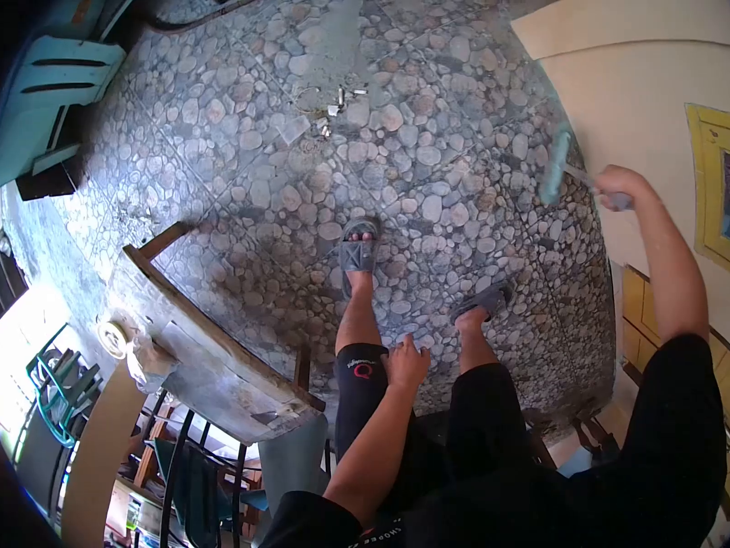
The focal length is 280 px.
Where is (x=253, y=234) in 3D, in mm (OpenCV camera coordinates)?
(-388, -133, 914)

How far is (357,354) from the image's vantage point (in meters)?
0.572

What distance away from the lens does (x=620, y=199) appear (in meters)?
0.280

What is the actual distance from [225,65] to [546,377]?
2342 mm

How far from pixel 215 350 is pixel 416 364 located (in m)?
0.573

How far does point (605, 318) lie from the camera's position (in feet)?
4.384

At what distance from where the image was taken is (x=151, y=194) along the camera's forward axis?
0.804m

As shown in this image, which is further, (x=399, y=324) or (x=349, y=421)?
(x=399, y=324)

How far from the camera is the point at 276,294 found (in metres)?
1.026

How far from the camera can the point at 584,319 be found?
1.292m

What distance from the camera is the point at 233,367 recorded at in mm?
755

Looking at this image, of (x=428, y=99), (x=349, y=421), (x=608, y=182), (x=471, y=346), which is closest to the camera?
(x=608, y=182)

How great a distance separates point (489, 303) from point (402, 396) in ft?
2.394

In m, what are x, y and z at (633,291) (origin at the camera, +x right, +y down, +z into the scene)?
(1.598, 0.122, 1.098)

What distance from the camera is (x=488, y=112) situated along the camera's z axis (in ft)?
2.481

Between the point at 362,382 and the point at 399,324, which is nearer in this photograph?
the point at 362,382

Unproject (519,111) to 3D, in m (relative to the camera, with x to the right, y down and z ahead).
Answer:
(0.533, -0.578, 0.759)

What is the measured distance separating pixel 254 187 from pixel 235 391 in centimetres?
67.2

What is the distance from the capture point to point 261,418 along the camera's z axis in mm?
888

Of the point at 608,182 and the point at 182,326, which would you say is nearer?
the point at 608,182

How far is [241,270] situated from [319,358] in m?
0.509

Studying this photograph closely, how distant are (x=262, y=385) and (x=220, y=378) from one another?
150mm

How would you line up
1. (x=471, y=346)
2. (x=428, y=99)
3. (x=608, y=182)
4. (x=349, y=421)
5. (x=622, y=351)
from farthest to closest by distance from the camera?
(x=622, y=351) > (x=471, y=346) > (x=428, y=99) > (x=349, y=421) > (x=608, y=182)
